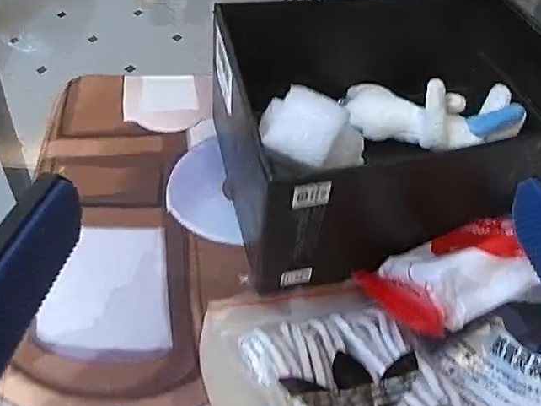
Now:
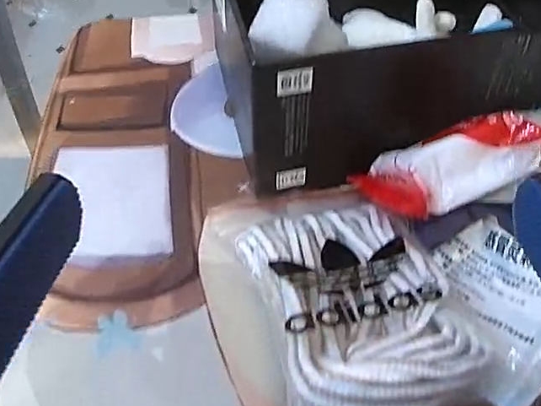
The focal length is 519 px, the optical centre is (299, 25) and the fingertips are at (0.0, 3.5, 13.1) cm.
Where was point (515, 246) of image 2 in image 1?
[523, 356]
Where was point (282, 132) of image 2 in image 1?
[293, 239]
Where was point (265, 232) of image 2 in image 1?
[272, 339]
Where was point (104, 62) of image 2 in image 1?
[95, 125]
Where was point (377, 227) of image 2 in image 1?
[386, 336]
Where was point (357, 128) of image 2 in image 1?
[368, 231]
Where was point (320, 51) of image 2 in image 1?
[339, 165]
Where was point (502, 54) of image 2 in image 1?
[520, 158]
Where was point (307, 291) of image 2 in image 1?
out of view
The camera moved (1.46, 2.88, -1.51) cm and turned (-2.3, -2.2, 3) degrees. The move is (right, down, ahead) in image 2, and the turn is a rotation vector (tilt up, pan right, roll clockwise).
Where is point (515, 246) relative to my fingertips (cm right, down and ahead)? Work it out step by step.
In image 1: (523, 356)
Lens distortion: too large to triangulate
Depth by eye ~ 16.1 cm
Right of the camera ~ 7.7 cm
Down from the camera ~ 7.8 cm
From the fingertips = (right, down, depth) - fingertips = (7.7, 7.8, 16.1) - (0.0, 3.5, 13.1) = (7.7, 4.3, 3.0) cm
Between the fingers? no
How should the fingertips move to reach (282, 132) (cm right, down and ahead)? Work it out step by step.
In image 1: (293, 239)
Lens distortion: too large to triangulate
Depth by eye ~ 19.2 cm
Right of the camera = (x - centre x) * depth / focal length = (282 - 299) * 19.2 / 519 = -0.6 cm
Down from the camera = (y - centre y) * depth / focal length = (132 - 25) * 19.2 / 519 = 4.0 cm
From the fingertips = (right, down, depth) - fingertips = (-0.6, 4.0, 19.2) - (0.0, 3.5, 13.1) = (-0.6, 0.5, 6.1) cm
Between the fingers? no
